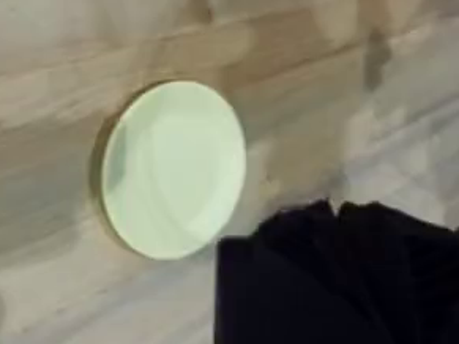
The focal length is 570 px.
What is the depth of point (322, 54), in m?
0.46
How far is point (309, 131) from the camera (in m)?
0.46
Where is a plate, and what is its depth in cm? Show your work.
Location: (174, 152)
Opposite edges: (172, 82), (172, 258)
Size in the image = 258 - 82 = 176 px
Real size: about 11.5 cm
Distance from the camera = focal length * real size / size in the image = 570 * 11.5 / 176 = 37.2 cm
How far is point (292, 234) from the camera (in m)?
0.17
